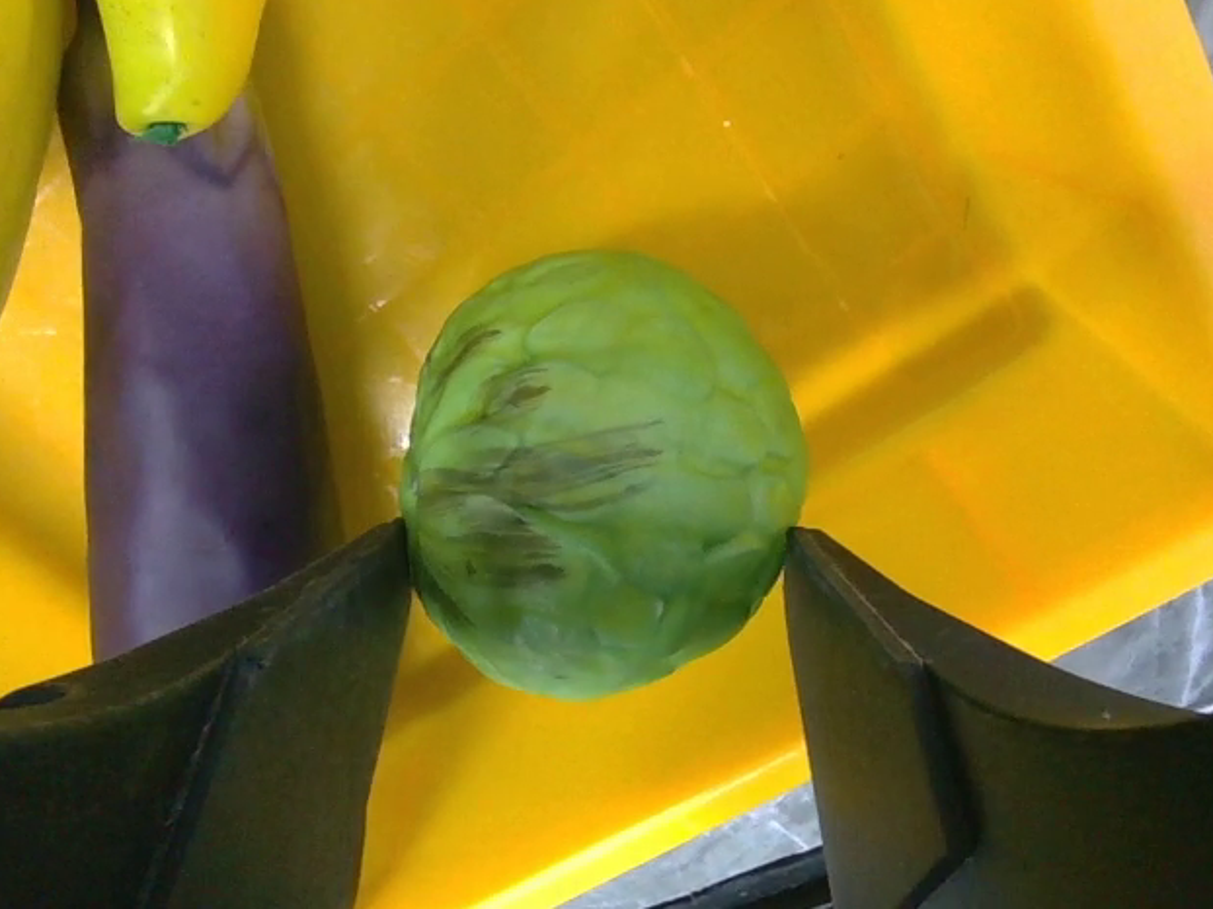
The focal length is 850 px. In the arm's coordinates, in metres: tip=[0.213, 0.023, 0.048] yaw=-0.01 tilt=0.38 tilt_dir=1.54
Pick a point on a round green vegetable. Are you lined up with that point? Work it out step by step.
Round green vegetable: at (603, 480)
Going straight down, the gripper lands at: (600, 543)
Offset right in the image ≈ 0.002 m
Offset up in the image ≈ 0.023 m
Image right, in the arm's axes = (cos(yaw), sin(yaw)) = (cos(-0.01), sin(-0.01)) = (1.000, -0.010)
Image up, in the arm's axes = (-sin(yaw), cos(yaw)) = (0.010, 1.000)
Move = offset right * image right + offset up * image up = 0.002 * (1.000, -0.010) + 0.023 * (0.010, 1.000) = (0.002, 0.023) m
Goal = tip + move = (0.213, 0.023) + (0.002, 0.023) = (0.215, 0.046) m
Distance to move = sqrt(0.002^2 + 0.023^2) = 0.023 m
Lined up (within 0.02 m)? 0.023 >= 0.02, so no
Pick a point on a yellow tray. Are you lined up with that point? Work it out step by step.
Yellow tray: at (919, 153)
Going straight down, the gripper lands at: (600, 543)
Offset right in the image ≈ 0.059 m
Offset up in the image ≈ 0.060 m
Image right, in the arm's axes = (cos(yaw), sin(yaw)) = (cos(-0.01), sin(-0.01)) = (1.000, -0.010)
Image up, in the arm's axes = (-sin(yaw), cos(yaw)) = (0.010, 1.000)
Move = offset right * image right + offset up * image up = 0.059 * (1.000, -0.010) + 0.060 * (0.010, 1.000) = (0.060, 0.059) m
Goal = tip + move = (0.213, 0.023) + (0.060, 0.059) = (0.273, 0.082) m
Distance to move = sqrt(0.060^2 + 0.059^2) = 0.084 m
Lined up (within 0.02 m)? 0.084 >= 0.02, so no
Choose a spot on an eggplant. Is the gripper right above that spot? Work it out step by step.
Eggplant: at (207, 478)
Going straight down, the gripper lands at: (600, 543)
Offset right in the image ≈ -0.066 m
Offset up in the image ≈ 0.014 m
Image right, in the arm's axes = (cos(yaw), sin(yaw)) = (cos(-0.01), sin(-0.01)) = (1.000, -0.010)
Image up, in the arm's axes = (-sin(yaw), cos(yaw)) = (0.010, 1.000)
Move = offset right * image right + offset up * image up = -0.066 * (1.000, -0.010) + 0.014 * (0.010, 1.000) = (-0.066, 0.015) m
Goal = tip + move = (0.213, 0.023) + (-0.066, 0.015) = (0.147, 0.038) m
Distance to move = sqrt((-0.066)^2 + 0.015^2) = 0.068 m
Lined up (within 0.02 m)? 0.068 >= 0.02, so no
